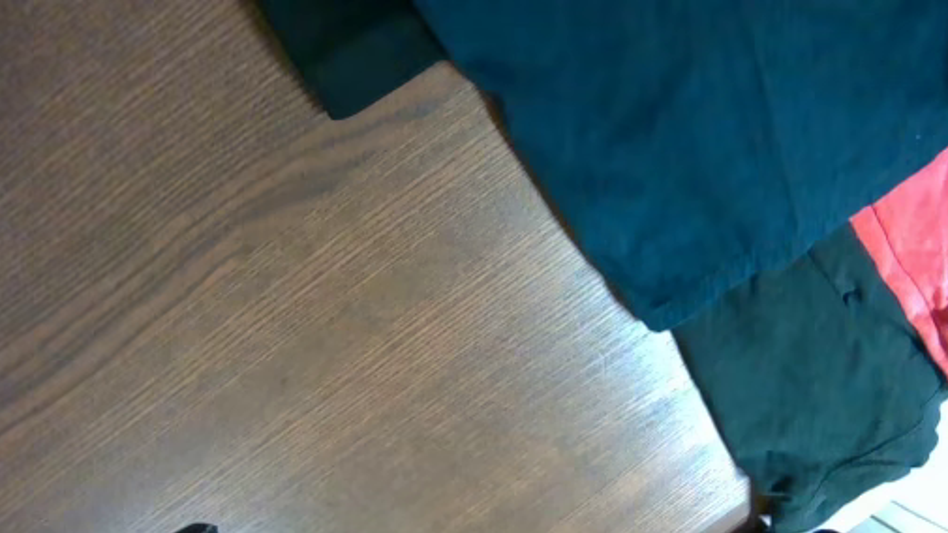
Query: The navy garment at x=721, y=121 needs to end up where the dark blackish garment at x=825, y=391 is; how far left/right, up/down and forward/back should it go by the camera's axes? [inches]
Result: right: 3.4 inches, down: 4.8 inches, forward: 3.2 inches
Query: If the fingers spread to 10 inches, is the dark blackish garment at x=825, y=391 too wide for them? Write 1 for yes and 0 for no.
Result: 0
